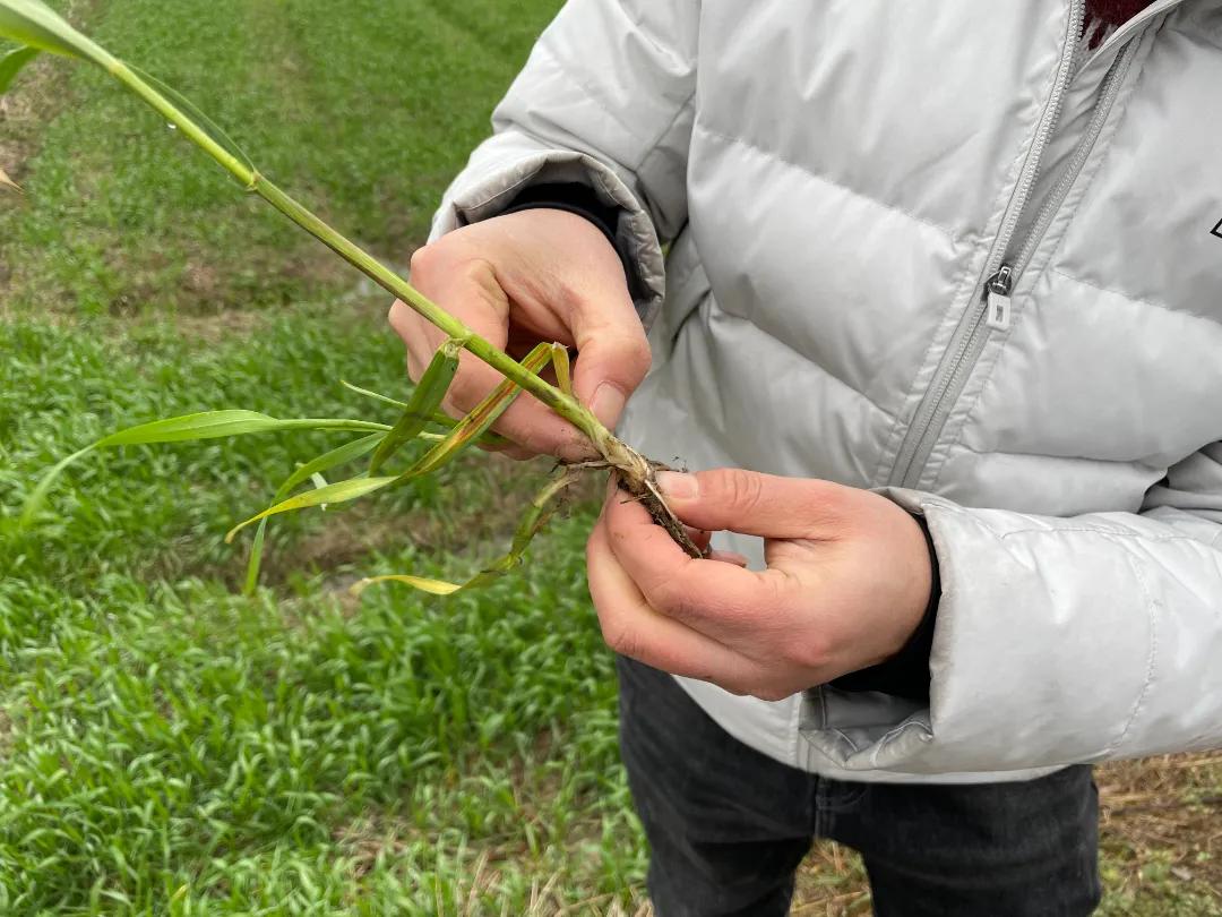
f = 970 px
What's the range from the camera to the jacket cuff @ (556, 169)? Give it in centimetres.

40.6 cm

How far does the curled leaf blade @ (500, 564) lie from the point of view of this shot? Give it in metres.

0.384 m

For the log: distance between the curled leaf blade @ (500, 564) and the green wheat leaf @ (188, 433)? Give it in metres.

0.125 m

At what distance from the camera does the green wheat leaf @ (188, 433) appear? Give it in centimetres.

32.3 cm

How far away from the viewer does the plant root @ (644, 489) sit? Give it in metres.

0.357 m

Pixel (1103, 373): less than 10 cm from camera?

Nope

